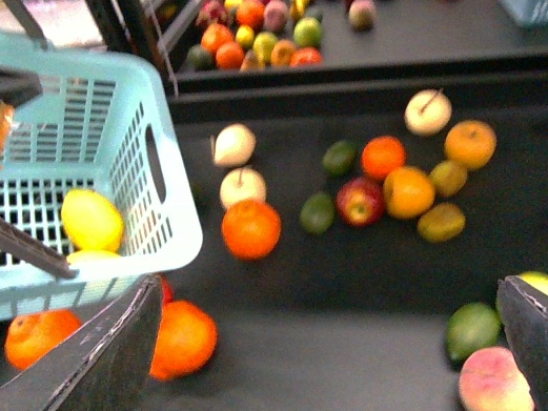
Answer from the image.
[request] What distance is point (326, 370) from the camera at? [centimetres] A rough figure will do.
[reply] 54 centimetres
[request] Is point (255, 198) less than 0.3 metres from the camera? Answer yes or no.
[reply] no
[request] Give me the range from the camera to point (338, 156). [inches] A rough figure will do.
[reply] 31 inches
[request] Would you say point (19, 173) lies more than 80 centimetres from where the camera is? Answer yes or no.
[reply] no
